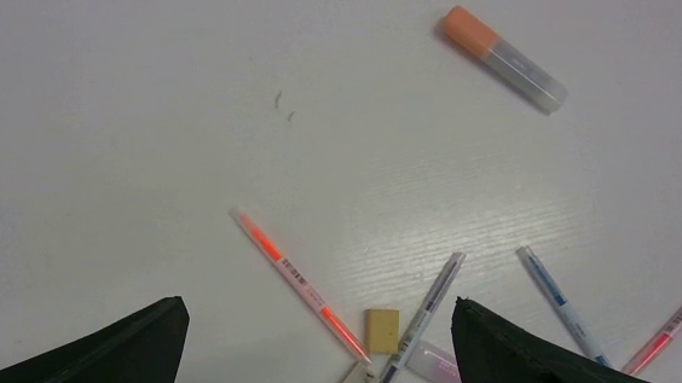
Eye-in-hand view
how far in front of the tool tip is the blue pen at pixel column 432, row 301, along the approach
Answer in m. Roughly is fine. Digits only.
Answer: 0.12
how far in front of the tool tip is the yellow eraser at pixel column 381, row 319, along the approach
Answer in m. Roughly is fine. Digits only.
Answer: 0.11
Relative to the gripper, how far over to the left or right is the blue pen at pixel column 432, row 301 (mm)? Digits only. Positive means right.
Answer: 81
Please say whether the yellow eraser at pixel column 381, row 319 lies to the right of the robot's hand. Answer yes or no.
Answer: Yes.
